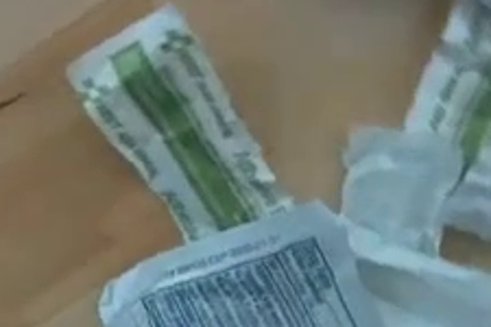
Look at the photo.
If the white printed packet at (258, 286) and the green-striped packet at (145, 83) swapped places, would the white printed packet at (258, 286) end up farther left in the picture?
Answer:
yes
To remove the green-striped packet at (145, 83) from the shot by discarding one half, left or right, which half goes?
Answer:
left
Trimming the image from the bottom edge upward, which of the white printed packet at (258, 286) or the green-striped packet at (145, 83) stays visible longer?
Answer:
the green-striped packet
